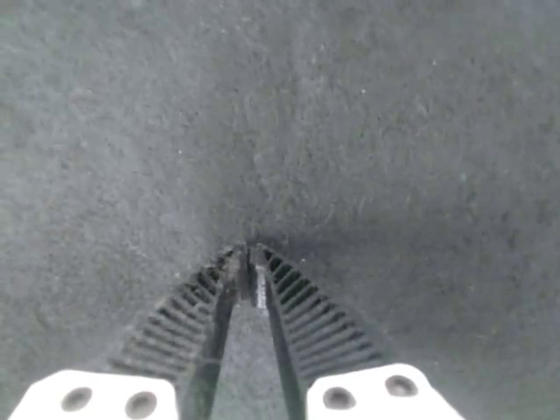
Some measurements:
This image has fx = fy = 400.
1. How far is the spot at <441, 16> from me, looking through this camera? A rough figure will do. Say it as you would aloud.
Eleven centimetres
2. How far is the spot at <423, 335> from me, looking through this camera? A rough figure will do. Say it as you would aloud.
Thirteen centimetres
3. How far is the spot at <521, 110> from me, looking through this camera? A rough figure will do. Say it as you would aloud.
Eleven centimetres
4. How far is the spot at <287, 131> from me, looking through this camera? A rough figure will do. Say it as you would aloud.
Twelve centimetres
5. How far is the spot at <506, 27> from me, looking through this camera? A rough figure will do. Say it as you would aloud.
Eleven centimetres
